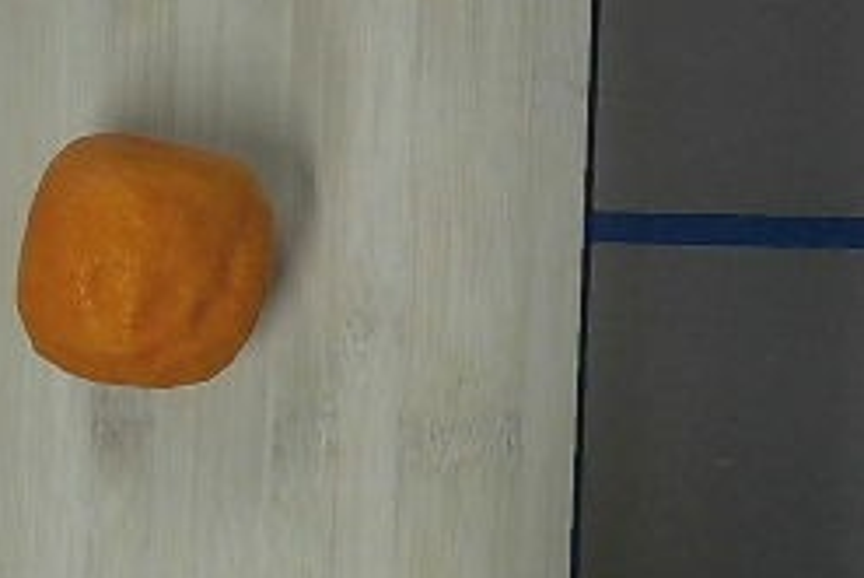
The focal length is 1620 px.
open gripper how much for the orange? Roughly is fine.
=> To grasp the orange, the gripper must open about 68 mm.
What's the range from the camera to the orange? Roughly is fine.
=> The depth of the orange is 441 mm.
